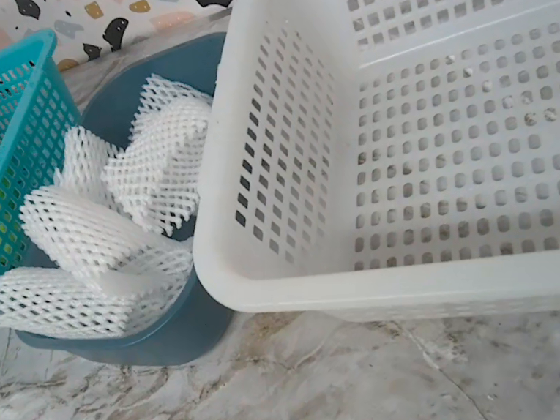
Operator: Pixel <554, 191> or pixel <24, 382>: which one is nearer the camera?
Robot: pixel <554, 191>
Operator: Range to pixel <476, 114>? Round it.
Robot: 13 in
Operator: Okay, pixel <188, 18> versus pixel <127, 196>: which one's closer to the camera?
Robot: pixel <127, 196>
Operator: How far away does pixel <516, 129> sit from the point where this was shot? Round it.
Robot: 12 in
